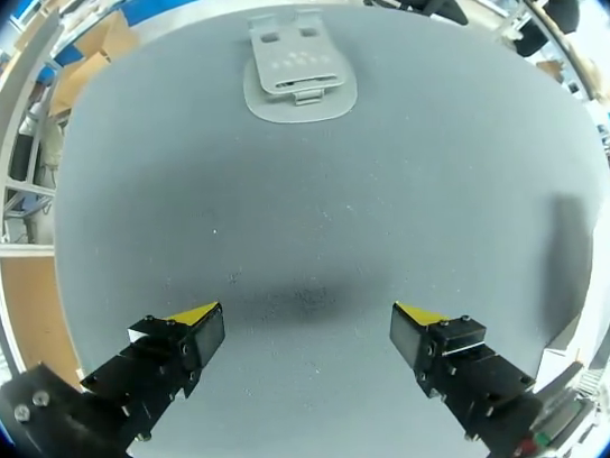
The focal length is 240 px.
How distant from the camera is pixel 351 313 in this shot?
5.67 inches

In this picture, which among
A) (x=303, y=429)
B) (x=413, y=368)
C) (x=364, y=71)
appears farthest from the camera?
(x=364, y=71)

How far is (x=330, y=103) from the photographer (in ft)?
0.503

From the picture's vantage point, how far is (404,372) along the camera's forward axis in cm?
14.2

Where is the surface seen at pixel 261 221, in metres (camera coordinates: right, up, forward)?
(-0.027, 0.005, 0.146)

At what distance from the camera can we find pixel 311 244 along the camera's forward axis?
0.146 metres

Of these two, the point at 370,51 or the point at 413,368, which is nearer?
the point at 413,368

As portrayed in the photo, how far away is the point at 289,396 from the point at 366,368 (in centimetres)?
5.8

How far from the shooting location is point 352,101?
6.06 inches

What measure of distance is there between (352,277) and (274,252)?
5.2 cm

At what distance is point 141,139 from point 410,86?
8.90 inches

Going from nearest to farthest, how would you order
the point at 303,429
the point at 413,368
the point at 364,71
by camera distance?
the point at 413,368
the point at 303,429
the point at 364,71

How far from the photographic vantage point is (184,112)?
149 mm

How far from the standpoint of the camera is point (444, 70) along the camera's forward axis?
0.164m

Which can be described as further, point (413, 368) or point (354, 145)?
point (354, 145)

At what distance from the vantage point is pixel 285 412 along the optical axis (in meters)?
0.136

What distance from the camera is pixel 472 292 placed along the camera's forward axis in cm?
14.9

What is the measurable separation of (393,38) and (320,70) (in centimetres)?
11.3

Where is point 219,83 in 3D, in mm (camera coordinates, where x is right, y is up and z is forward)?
(-68, 114, 151)

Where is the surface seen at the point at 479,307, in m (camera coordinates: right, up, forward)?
(0.144, -0.065, 0.148)

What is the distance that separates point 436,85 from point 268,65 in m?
0.149

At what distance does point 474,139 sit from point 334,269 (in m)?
0.169
